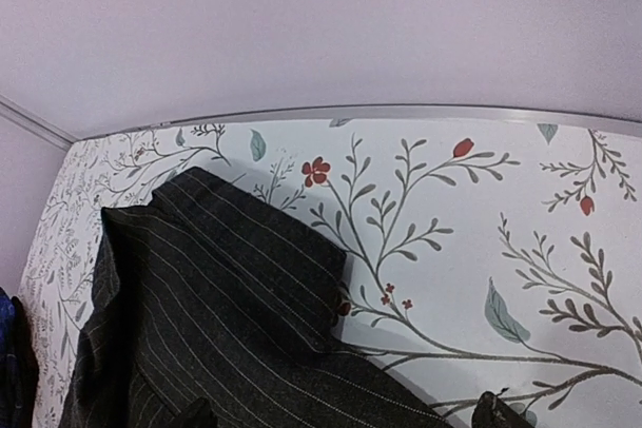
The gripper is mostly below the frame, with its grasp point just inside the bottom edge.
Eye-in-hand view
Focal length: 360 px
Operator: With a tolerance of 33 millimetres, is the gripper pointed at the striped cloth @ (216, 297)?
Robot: No
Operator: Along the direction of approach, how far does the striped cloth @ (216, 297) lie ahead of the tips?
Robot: 8.3 centimetres
